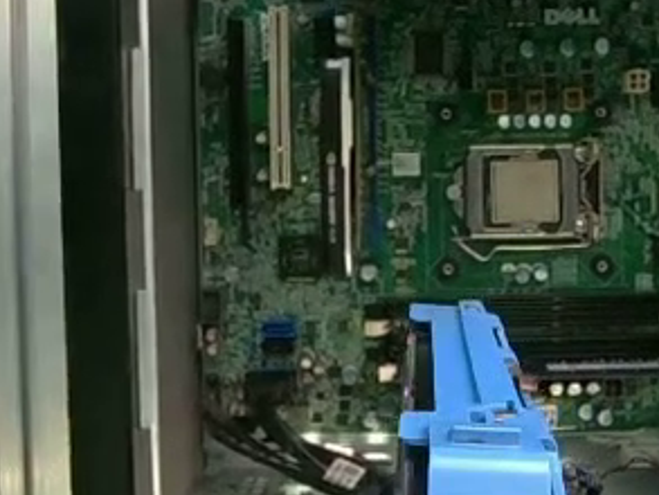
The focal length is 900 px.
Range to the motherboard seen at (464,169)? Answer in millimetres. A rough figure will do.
422 mm
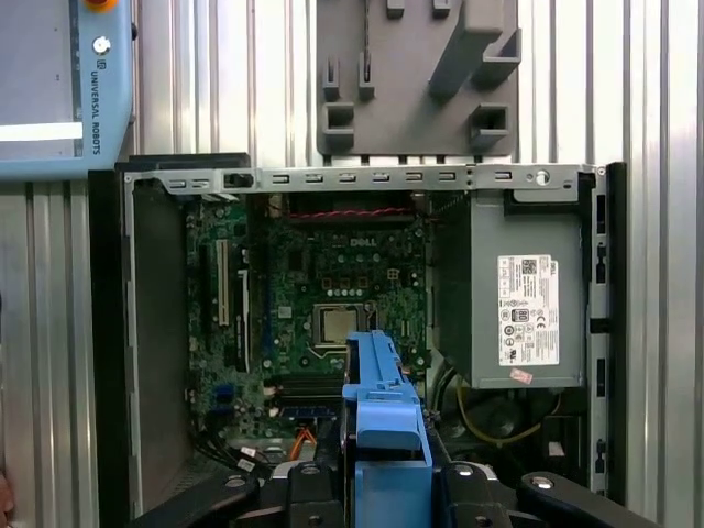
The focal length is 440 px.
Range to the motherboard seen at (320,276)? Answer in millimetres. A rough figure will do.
445 mm
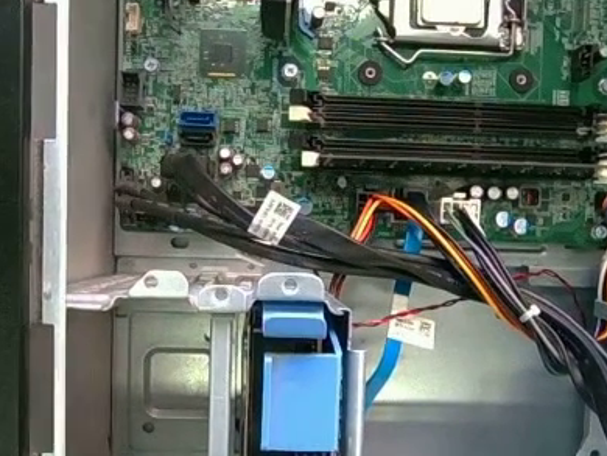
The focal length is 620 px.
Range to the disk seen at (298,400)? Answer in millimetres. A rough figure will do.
160 mm
